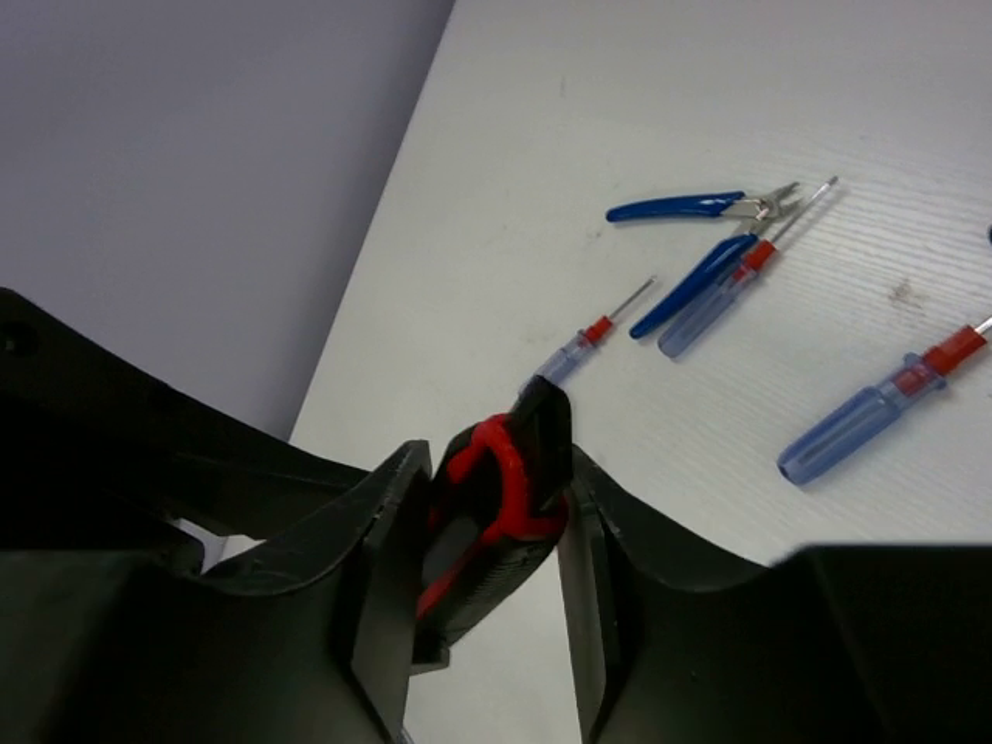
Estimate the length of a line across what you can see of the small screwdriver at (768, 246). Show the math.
True span ≈ 12.9 cm
Endpoints: (663, 353), (838, 177)
Span in the image = √((838 − 663)² + (353 − 177)²) = 248 px
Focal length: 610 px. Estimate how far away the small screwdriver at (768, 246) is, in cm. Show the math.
Distance = focal length × true span ÷ span in the image = 610 × 12.9 ÷ 248 = 31.7 cm
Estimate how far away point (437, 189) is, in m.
0.56
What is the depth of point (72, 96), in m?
0.47
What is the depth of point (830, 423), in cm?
29.0
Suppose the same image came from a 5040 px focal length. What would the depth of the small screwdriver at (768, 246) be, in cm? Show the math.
Distance = focal length × true span ÷ span in the image = 5040 × 12.9 ÷ 248 = 262.2 cm
